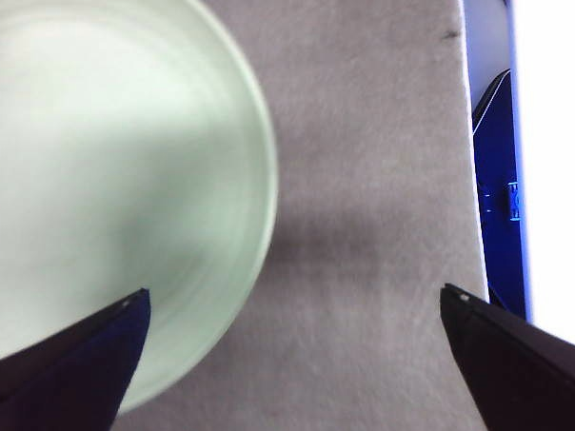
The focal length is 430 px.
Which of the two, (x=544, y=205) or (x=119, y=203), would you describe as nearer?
(x=119, y=203)

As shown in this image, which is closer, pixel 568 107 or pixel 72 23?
pixel 72 23

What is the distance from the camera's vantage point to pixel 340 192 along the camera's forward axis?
29.6 cm

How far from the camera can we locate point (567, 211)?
25.3cm

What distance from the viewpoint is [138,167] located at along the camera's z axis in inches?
8.37

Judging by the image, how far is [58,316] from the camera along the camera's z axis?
0.211m

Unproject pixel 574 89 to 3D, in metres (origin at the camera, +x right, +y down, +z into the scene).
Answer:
(0.169, -0.074, 0.252)

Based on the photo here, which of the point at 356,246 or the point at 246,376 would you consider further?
the point at 246,376

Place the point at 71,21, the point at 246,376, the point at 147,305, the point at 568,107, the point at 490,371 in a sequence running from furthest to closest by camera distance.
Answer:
the point at 246,376
the point at 568,107
the point at 71,21
the point at 147,305
the point at 490,371

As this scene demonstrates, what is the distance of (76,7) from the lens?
0.633 feet

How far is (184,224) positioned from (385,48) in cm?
17.9

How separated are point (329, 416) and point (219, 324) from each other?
5.86 inches

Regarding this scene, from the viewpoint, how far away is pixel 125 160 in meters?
0.212

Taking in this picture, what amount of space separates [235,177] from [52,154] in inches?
3.49

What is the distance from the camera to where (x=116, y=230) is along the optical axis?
0.216m

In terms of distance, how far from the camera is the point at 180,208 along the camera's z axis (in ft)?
0.693

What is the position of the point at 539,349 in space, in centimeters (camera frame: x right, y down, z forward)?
(5.2, 2.8, 9.0)

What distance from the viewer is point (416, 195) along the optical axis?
0.279m

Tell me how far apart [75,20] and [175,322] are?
0.143m

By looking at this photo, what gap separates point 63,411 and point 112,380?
0.019 metres

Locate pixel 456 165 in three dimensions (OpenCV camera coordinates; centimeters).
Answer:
(10.6, -3.2, 27.1)

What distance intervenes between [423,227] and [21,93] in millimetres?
233

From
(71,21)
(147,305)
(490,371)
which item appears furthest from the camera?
(71,21)
